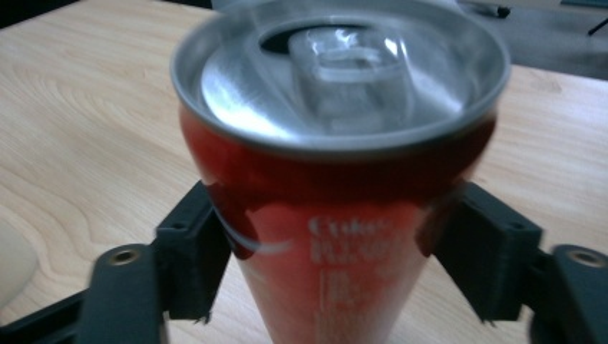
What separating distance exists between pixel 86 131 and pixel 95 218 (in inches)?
4.52

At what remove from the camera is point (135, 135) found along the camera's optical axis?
0.924 ft

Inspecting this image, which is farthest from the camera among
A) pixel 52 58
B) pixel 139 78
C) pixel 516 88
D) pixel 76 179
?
pixel 52 58

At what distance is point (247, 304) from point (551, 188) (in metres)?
0.217

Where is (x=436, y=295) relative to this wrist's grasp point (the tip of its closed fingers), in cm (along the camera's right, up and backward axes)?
(6.4, -6.2, -5.8)

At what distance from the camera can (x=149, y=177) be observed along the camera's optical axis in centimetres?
24.5

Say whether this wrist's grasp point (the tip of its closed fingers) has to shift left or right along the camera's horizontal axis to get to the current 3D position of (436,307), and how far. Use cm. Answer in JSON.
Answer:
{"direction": "right", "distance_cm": 6.3}

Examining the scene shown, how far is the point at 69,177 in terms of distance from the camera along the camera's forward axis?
0.250m

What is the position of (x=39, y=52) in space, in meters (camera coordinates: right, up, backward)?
(-0.355, 0.160, -0.416)

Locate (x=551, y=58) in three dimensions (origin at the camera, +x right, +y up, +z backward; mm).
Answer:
(1212, 556, -1512)

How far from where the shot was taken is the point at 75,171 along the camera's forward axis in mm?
254

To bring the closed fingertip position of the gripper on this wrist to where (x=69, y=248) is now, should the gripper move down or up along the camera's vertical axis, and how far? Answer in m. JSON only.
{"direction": "down", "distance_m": 0.044}

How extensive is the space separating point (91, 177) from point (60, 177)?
1.00 inches

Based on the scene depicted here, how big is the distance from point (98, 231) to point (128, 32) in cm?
35.3

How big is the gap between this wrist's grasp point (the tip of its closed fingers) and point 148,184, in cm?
18.1

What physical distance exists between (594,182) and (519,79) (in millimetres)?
137

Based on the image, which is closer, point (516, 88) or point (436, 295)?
point (436, 295)

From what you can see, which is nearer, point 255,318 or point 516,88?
point 255,318

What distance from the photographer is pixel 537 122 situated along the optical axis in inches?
10.35

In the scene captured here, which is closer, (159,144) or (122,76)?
(159,144)

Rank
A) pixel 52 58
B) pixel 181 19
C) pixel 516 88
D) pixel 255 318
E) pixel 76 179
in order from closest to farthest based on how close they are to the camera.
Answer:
1. pixel 255 318
2. pixel 76 179
3. pixel 516 88
4. pixel 52 58
5. pixel 181 19

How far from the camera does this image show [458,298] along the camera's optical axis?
168 millimetres

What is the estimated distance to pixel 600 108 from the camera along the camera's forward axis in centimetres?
27.1

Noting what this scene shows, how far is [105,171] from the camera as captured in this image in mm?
252

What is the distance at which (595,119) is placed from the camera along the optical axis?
26.0 cm

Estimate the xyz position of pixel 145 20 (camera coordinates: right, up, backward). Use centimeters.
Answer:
(-24.1, 23.0, -47.2)

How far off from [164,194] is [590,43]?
7.088 ft
